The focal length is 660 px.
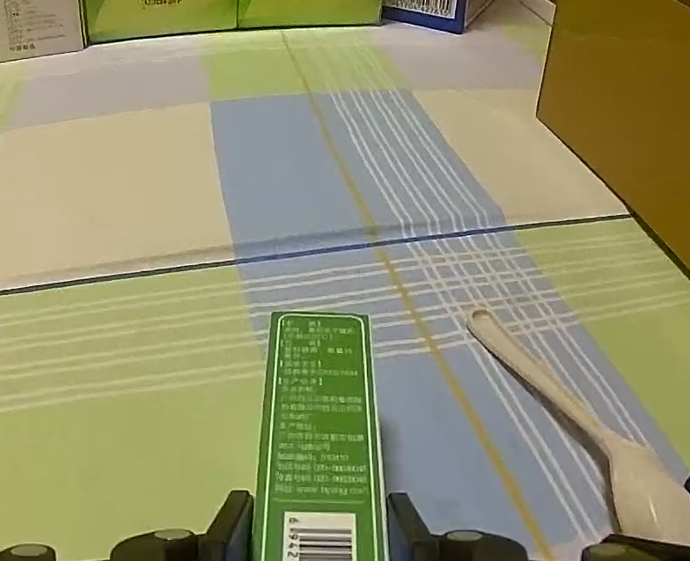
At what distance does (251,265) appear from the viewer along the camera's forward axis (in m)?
0.30

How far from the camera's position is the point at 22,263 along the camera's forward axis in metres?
0.29

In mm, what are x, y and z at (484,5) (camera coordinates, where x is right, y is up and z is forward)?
(146, 289, 638)

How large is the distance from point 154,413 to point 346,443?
0.12 m

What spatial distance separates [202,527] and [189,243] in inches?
5.93

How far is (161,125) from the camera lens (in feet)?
1.31

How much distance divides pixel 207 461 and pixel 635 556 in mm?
156

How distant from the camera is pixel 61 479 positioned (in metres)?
0.20

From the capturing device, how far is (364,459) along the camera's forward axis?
0.437ft

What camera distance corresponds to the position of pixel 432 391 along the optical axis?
247 mm

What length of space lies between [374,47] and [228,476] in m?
0.41

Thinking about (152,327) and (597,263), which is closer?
(152,327)

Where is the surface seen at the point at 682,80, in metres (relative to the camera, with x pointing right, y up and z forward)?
(0.173, 0.106, 0.296)

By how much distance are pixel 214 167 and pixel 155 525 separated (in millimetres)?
220

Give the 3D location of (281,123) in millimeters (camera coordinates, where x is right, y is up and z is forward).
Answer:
(-40, 99, 407)

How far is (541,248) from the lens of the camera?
32.5cm

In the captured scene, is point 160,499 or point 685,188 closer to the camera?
point 160,499

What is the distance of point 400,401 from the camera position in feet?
0.79

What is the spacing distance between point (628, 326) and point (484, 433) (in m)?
0.10

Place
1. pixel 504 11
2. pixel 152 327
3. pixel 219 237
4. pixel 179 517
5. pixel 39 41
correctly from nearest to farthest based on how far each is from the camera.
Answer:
pixel 179 517 → pixel 152 327 → pixel 219 237 → pixel 39 41 → pixel 504 11

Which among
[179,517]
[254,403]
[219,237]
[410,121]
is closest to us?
[179,517]

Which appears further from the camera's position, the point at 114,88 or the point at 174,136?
the point at 114,88

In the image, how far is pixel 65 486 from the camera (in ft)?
0.65
